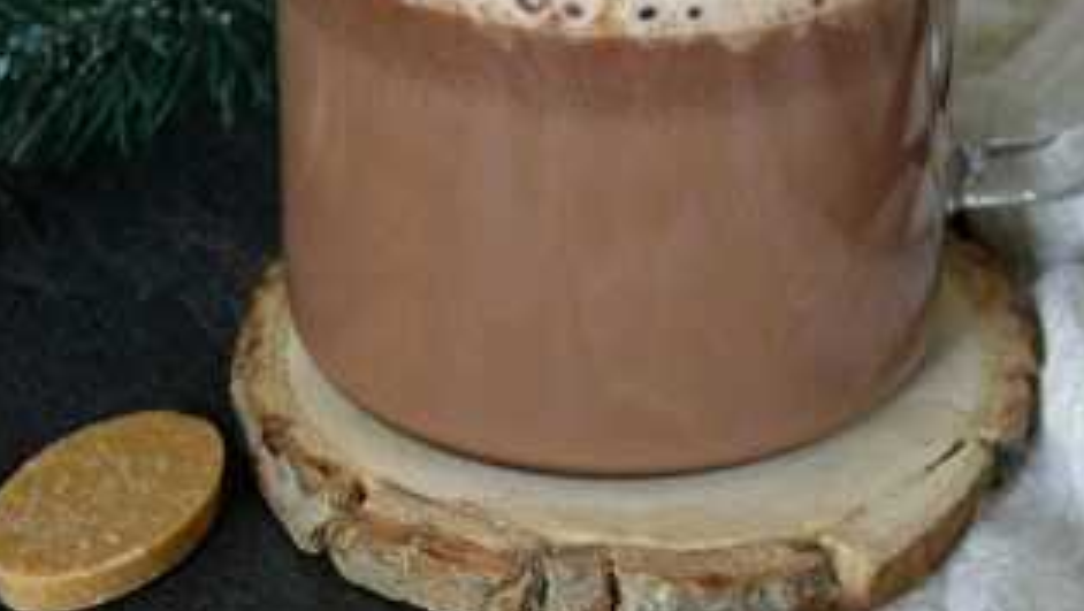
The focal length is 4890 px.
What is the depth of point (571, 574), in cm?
57.8
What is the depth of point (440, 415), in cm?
59.0
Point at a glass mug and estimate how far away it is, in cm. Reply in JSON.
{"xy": [661, 46], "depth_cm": 55.9}
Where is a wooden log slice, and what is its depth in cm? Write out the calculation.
Pixel: (647, 522)
Opposite edges: (281, 516), (1020, 447)
Apparent size = sqrt((1020 - 281)**2 + (516 - 447)**2) = 742 px
True size ~ 8.9 cm
Depth = focal length * true size / apparent size = 4890 * 8.9 / 742 = 58.7 cm
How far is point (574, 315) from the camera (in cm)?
57.5
